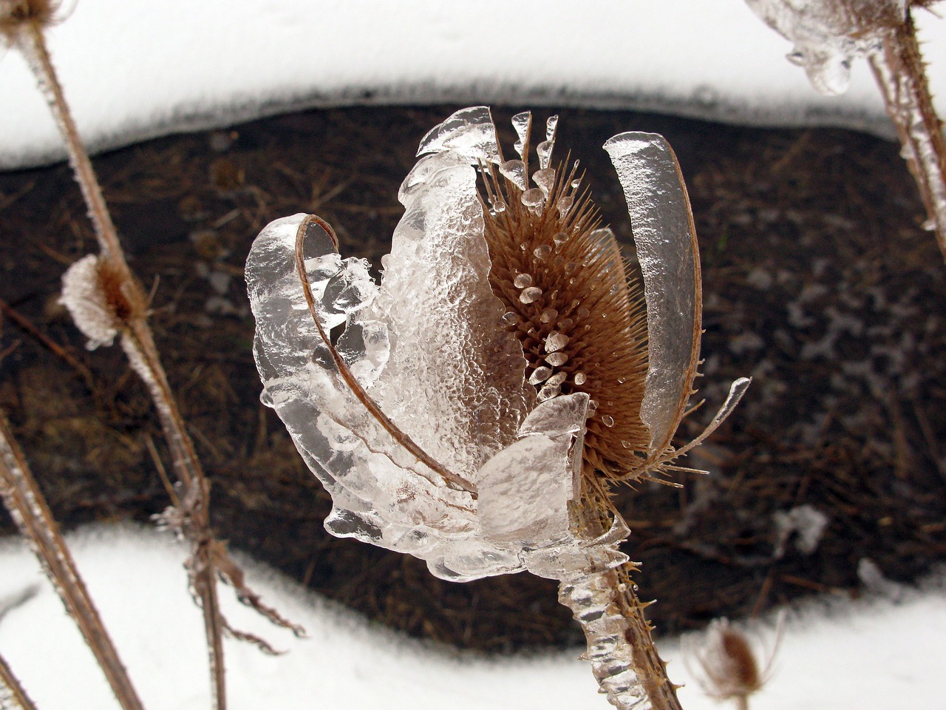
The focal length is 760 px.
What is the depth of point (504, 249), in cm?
13.2
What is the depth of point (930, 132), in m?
0.139
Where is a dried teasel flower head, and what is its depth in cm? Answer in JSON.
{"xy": [485, 353], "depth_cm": 12.1}
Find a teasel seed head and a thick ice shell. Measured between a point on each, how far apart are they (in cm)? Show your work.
Teasel seed head: pixel (570, 304), depth ≈ 13.4 cm
Thick ice shell: pixel (420, 388), depth ≈ 12.2 cm
Difference across the image ≈ 2.9 cm
Depth difference = 13.4 − 12.2 = 1.2 cm
Distance = √(difference across the image² + depth difference²) = √(2.9² + 1.2²) = 3.1 cm
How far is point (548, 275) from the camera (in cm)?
13.1
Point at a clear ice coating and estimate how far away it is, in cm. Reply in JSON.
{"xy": [661, 274], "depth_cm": 11.9}
